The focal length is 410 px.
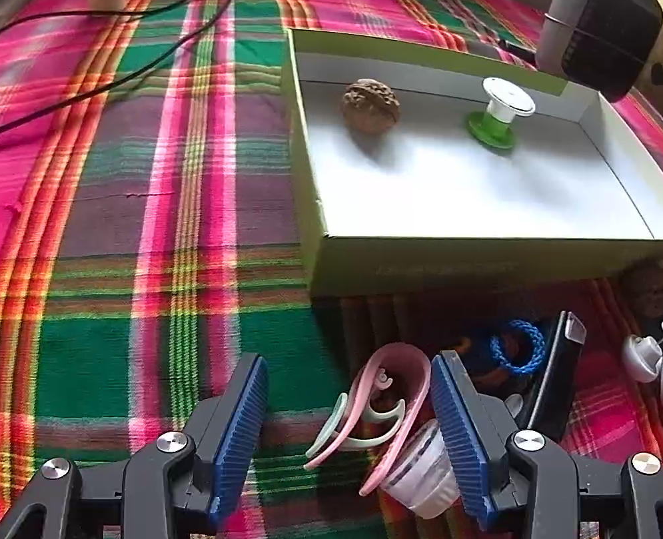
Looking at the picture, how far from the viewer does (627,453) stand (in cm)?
13.4

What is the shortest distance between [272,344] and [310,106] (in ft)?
0.446

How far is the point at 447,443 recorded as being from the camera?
0.093 m

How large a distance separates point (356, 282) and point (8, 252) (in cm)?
14.6

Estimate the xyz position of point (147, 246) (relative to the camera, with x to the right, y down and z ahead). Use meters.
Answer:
(-0.072, -0.008, 0.150)

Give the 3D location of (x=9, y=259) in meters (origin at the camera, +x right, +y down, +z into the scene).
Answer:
(-0.134, -0.003, 0.132)

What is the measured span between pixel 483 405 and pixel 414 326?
64mm

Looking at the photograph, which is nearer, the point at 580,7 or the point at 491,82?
the point at 491,82

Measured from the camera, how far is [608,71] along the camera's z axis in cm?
28.8

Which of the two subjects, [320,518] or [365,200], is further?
[365,200]

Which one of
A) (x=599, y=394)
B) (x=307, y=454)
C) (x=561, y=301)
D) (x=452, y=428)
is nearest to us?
(x=452, y=428)

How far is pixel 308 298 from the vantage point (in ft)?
0.494

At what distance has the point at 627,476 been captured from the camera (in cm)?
6.0

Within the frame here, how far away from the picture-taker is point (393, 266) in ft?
0.453

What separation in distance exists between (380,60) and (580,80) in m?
0.223

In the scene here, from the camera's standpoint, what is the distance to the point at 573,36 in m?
0.270

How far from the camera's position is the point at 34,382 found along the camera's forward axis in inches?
4.41

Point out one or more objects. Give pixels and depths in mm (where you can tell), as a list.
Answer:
- white ribbed cup (422, 478): 103 mm
- blue braided ring (516, 344)
